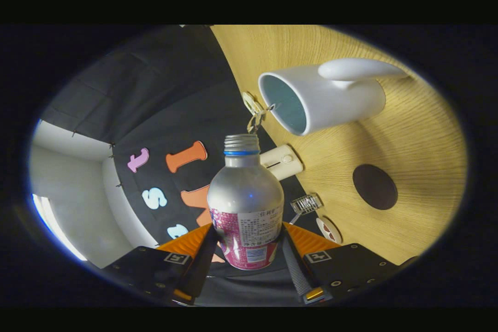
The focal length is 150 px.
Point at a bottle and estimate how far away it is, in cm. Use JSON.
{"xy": [246, 194], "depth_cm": 10.1}
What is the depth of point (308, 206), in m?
0.567
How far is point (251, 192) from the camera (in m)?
0.102
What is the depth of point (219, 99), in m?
0.812
